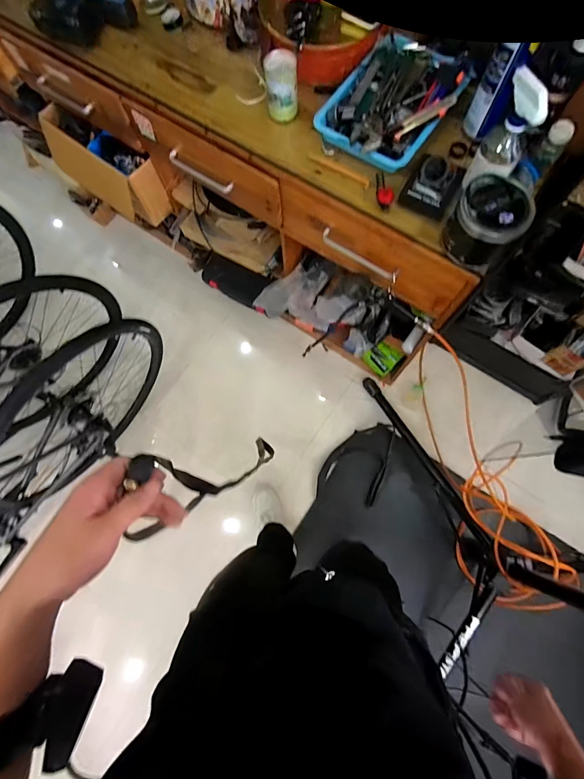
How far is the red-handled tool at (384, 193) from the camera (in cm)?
73.8
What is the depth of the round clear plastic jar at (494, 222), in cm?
66.2
